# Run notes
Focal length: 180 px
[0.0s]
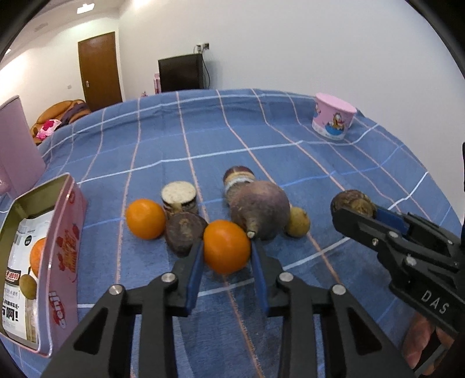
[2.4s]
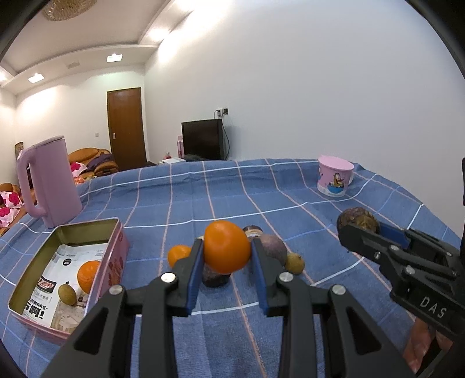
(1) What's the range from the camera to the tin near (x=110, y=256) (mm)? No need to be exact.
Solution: approximately 173 mm
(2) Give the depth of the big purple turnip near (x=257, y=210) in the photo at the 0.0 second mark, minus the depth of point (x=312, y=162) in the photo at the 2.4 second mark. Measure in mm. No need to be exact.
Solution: -365 mm
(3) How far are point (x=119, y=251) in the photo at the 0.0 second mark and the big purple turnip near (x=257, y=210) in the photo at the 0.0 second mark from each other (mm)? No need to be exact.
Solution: approximately 128 mm
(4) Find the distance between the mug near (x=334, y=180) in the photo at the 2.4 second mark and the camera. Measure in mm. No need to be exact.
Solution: approximately 379 mm
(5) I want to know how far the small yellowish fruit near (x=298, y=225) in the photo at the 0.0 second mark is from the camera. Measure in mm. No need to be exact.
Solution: approximately 144 mm
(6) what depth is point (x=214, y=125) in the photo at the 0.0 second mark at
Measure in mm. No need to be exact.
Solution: approximately 330 mm
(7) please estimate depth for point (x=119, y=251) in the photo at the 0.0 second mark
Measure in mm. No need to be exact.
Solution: approximately 137 mm
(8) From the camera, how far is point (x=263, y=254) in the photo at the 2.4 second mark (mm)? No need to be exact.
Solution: approximately 99 mm
